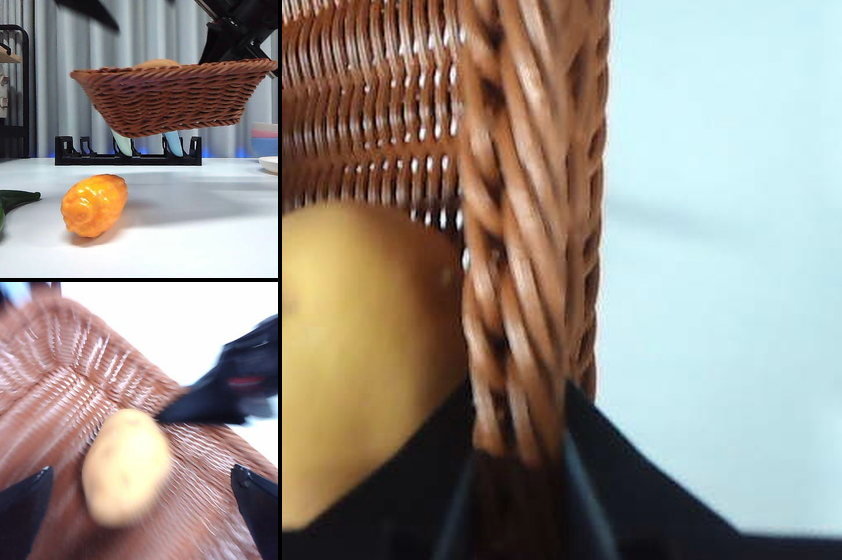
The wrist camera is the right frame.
Of pixel (358, 505) and pixel (654, 164), the lower depth value goes to pixel (358, 505).
The potato at (282, 365) sits 5.3 inches from the camera.
The estimated distance from pixel (811, 483) to the potato at (282, 365) is 7.9 inches.
